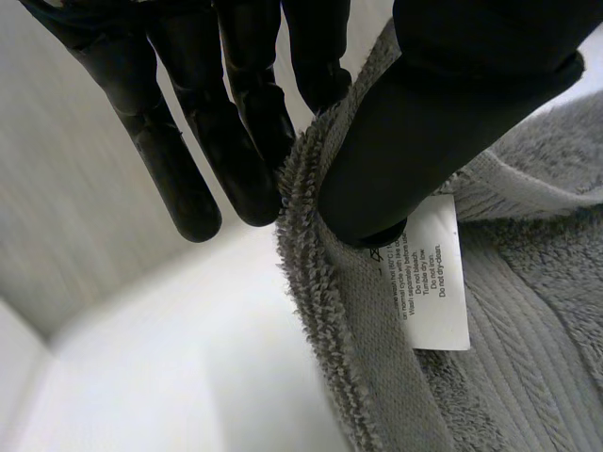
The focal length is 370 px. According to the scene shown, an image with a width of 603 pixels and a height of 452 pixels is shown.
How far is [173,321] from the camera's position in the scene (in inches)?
18.90

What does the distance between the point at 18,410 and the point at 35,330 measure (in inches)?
6.28

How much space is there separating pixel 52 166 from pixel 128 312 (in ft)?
0.791

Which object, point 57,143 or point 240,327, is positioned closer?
point 240,327

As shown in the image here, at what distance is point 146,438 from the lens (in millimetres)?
347

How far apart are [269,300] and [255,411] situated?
0.142 metres

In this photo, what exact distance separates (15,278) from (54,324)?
0.093m

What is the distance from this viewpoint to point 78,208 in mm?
565

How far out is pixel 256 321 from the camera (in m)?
0.425

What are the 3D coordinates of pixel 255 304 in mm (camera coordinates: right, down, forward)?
(-57, 92, 451)

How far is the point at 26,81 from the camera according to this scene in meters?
0.495

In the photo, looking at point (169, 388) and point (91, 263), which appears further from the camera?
point (91, 263)

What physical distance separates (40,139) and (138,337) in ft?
1.033

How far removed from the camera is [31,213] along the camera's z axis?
1.782 ft

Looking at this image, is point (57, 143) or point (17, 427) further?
point (57, 143)

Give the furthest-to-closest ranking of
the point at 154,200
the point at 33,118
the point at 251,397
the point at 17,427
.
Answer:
the point at 154,200 → the point at 33,118 → the point at 17,427 → the point at 251,397

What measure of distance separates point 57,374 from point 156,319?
14.2 cm

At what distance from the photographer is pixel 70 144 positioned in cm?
53.6

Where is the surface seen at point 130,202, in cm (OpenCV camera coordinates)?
(-27.6, -4.2, 59.1)

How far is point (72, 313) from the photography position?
1.972 feet

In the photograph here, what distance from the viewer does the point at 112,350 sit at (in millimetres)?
477

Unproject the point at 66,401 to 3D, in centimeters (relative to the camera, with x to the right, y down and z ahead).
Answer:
(-27.4, 20.0, 42.5)

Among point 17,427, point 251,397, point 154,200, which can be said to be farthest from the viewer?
point 154,200
